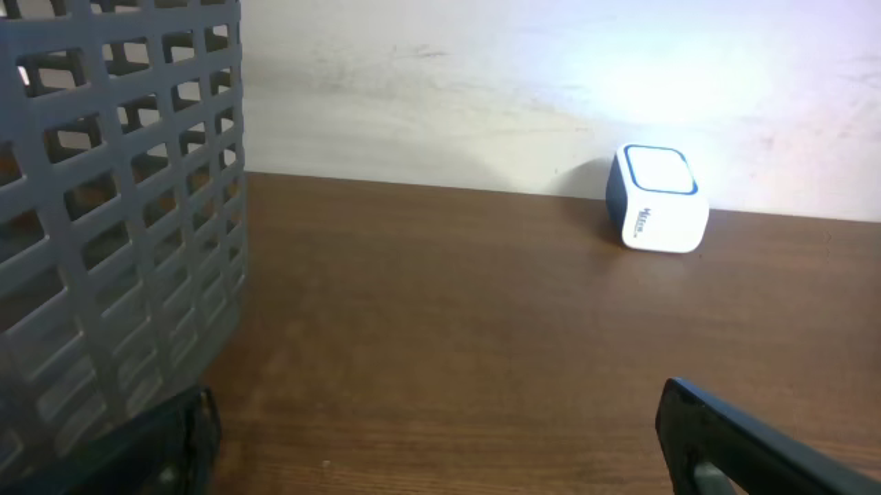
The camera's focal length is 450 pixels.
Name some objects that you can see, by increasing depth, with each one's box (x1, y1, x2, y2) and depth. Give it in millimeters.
1. gray plastic basket: [0, 0, 246, 483], 211 mm
2. white cube speaker: [606, 144, 709, 253], 488 mm

